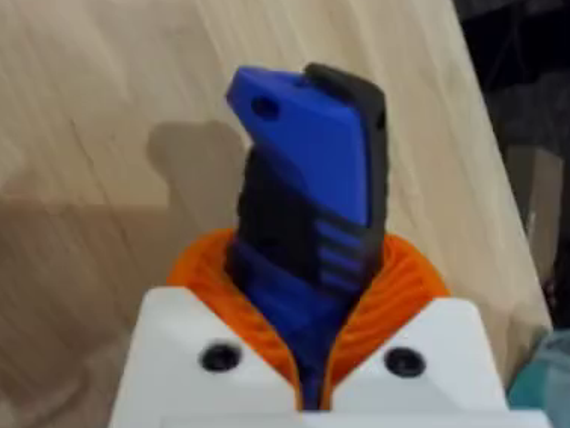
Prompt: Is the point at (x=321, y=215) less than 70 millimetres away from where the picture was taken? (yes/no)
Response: No.

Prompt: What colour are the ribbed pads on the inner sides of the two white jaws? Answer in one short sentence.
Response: The ribbed pads are orange.

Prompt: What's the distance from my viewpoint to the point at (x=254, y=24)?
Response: 258 millimetres.

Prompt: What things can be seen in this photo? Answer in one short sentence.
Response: A gripper holding a blue and black object above a wooden surface, with a few blurry items at the right edge.

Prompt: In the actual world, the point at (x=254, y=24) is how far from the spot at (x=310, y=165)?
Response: 129 millimetres.

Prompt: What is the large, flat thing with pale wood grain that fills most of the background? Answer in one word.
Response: Table

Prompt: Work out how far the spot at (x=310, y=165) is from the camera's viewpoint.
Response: 156 millimetres.

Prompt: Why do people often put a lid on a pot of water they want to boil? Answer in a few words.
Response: To heat it faster

